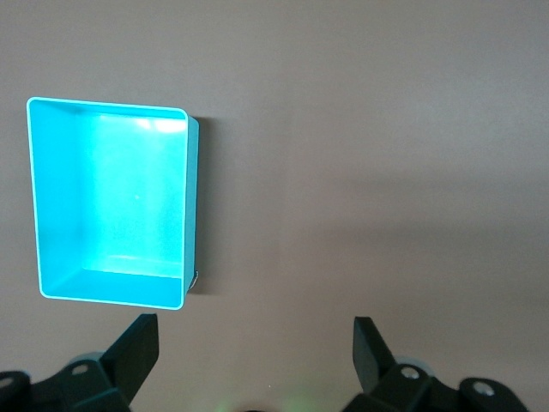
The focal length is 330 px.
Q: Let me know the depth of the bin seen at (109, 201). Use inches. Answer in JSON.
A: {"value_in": 24.1}
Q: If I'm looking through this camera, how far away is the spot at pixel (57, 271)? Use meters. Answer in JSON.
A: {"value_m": 0.575}
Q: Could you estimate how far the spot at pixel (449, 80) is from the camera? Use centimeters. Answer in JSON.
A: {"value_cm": 56.1}
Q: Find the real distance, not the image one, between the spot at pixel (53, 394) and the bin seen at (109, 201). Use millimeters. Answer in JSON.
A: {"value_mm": 574}
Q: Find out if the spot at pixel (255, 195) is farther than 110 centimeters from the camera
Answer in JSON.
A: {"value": false}
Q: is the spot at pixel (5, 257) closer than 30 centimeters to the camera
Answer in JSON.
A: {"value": false}
